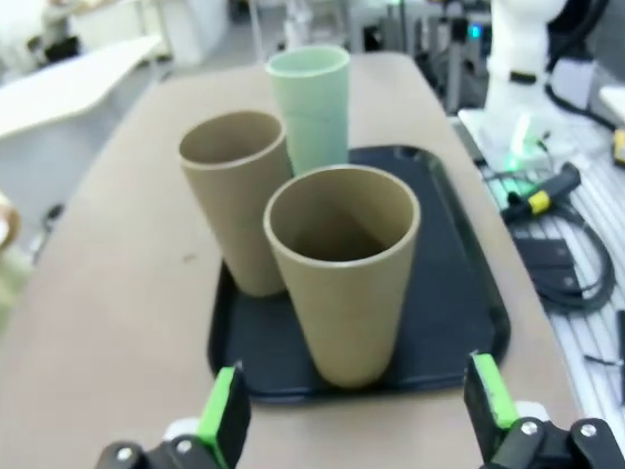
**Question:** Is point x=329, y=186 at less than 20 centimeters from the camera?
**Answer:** no

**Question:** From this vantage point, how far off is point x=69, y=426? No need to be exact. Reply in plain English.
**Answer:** It's about 30 centimeters away.

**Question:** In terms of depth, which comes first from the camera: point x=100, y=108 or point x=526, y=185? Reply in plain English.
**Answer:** It looks like point x=526, y=185 is nearer.

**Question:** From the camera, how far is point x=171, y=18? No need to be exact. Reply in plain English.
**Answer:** Depth: 319 centimeters.

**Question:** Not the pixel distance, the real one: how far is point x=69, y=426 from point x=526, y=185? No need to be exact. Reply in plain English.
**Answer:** About 77 centimeters, straight-line.

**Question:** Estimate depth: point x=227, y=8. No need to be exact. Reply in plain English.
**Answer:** Looks like 402 centimeters.

